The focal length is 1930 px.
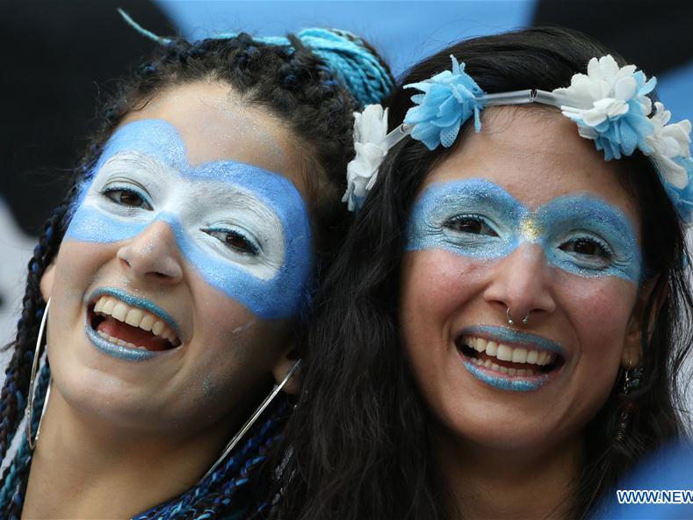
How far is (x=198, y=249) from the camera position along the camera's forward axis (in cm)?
522

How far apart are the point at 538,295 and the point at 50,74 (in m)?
3.87

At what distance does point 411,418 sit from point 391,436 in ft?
0.24

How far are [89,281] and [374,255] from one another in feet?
2.57

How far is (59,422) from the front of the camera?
220 inches

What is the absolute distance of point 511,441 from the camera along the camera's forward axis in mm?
4888

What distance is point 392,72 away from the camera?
681 cm

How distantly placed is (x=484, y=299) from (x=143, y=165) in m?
1.10

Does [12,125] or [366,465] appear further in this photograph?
[12,125]

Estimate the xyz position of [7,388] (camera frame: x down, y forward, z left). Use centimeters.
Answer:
(40, 601, 105)

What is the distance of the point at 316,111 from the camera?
5782 mm

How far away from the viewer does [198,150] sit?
5370mm

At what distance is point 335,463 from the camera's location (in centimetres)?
512

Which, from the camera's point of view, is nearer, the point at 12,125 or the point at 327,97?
the point at 327,97

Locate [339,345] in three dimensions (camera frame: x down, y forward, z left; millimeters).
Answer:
(236, 5328, 19)

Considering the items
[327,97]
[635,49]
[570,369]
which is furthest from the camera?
[635,49]

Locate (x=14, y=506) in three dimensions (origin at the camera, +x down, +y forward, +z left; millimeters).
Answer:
(718, 5648, 968)

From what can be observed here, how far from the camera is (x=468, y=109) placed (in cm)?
514

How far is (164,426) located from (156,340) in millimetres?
233

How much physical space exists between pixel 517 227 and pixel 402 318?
1.58 ft

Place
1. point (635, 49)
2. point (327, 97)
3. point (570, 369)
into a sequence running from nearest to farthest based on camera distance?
point (570, 369)
point (327, 97)
point (635, 49)

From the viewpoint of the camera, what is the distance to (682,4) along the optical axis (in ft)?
23.9

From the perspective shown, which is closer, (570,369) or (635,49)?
(570,369)
